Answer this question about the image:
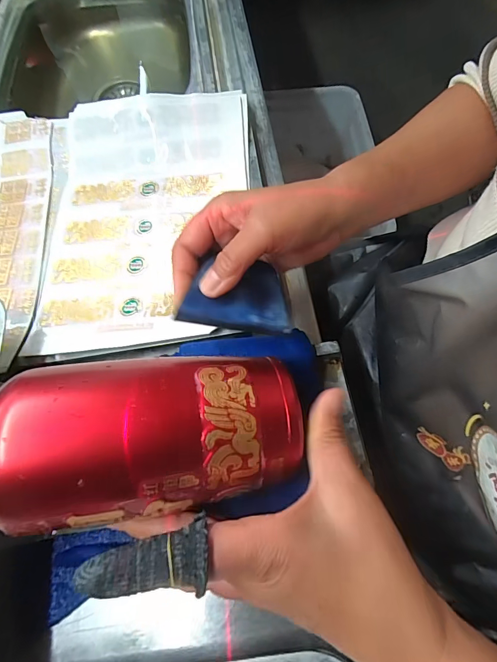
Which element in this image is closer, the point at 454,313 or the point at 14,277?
the point at 454,313

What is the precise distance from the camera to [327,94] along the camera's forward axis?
3.337 feet

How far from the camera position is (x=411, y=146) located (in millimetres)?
270

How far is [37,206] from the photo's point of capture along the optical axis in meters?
0.399

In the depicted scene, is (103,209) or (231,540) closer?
(231,540)

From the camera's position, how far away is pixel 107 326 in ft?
1.074

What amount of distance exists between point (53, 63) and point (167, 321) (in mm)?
749

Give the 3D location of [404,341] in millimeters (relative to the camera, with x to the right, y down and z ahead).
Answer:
(109, 5, 261)

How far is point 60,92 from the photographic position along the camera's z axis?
74.7cm

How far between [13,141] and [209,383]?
428mm

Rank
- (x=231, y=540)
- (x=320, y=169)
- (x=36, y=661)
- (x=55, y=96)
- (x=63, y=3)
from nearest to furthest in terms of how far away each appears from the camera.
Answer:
(x=231, y=540), (x=36, y=661), (x=63, y=3), (x=55, y=96), (x=320, y=169)

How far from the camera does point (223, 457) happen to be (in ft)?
0.650

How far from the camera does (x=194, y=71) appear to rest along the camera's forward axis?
18.56 inches

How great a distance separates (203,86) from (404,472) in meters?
0.491

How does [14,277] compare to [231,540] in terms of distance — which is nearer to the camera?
[231,540]

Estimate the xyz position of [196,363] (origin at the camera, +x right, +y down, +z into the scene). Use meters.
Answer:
(-0.032, 0.018, 0.230)

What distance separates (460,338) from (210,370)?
14.3 centimetres

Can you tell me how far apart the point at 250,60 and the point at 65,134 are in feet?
0.861

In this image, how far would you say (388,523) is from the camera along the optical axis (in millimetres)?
195

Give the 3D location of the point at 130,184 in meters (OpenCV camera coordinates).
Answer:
(-0.133, -0.166, 0.391)

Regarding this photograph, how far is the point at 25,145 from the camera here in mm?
416

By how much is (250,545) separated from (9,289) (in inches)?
13.07

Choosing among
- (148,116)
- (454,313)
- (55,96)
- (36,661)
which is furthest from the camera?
(55,96)
